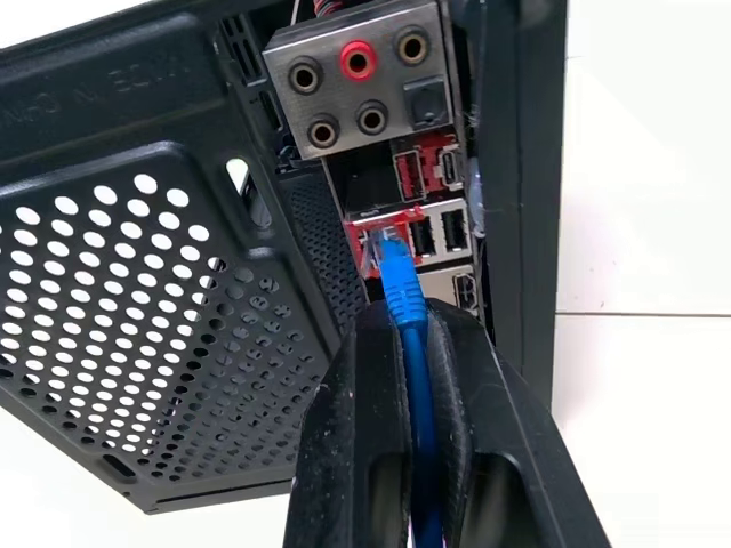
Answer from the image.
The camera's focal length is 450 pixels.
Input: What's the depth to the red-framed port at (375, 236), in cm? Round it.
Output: roughly 12 cm
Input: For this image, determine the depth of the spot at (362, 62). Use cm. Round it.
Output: roughly 10 cm
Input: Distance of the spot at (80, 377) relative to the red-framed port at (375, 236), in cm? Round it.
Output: roughly 11 cm
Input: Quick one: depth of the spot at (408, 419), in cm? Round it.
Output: roughly 6 cm
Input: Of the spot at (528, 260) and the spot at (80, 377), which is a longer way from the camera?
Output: the spot at (80, 377)
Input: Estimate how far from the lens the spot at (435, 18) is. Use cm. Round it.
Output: roughly 9 cm
